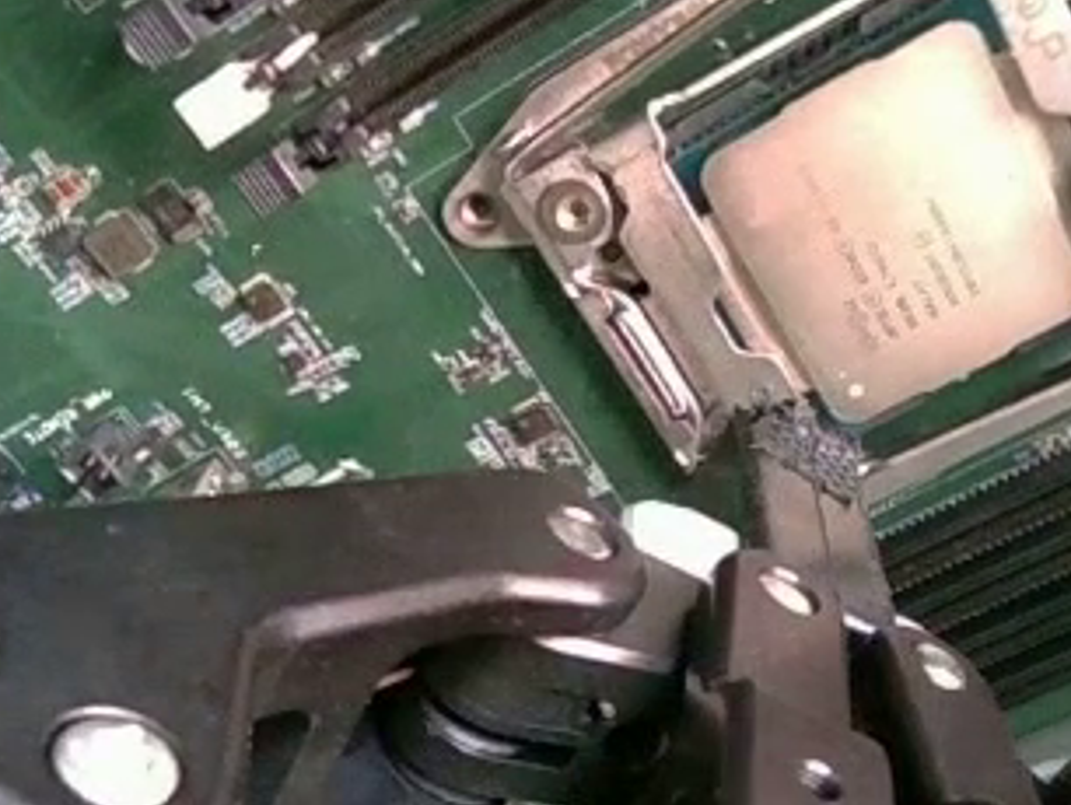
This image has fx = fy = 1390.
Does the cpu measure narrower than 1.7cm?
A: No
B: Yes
A
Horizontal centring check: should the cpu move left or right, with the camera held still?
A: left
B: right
A
